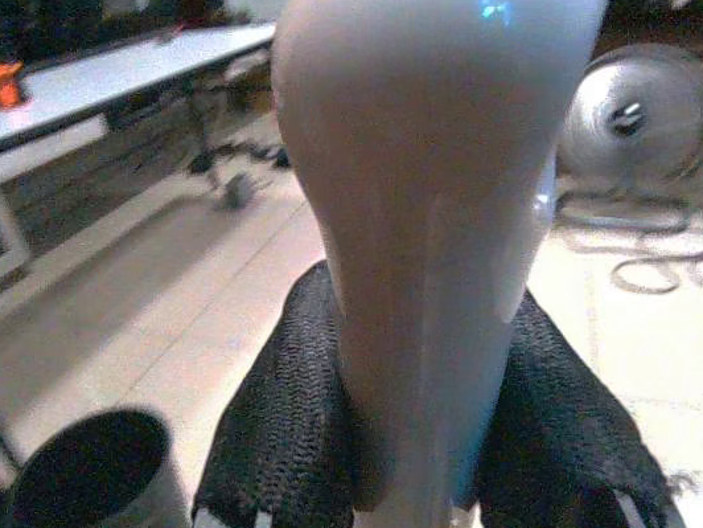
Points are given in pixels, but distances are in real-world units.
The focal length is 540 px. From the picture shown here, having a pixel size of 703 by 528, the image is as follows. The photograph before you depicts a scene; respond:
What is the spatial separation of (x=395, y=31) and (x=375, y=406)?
1.64 inches

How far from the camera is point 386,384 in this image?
59mm

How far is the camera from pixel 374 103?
61 mm

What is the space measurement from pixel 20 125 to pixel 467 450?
1088 millimetres

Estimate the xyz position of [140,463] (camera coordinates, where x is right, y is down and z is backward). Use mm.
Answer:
(-341, 323, -884)

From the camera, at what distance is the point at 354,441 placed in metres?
0.07

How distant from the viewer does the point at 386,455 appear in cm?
6.6

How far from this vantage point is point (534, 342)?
70mm

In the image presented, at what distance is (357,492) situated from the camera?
0.238 feet

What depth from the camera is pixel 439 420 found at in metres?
0.06

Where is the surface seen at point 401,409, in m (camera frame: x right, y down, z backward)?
(0.006, 0.016, -0.061)

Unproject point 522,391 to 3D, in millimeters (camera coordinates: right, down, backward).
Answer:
(21, 15, -66)

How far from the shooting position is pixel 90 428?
86.6cm

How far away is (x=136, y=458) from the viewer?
0.88 metres
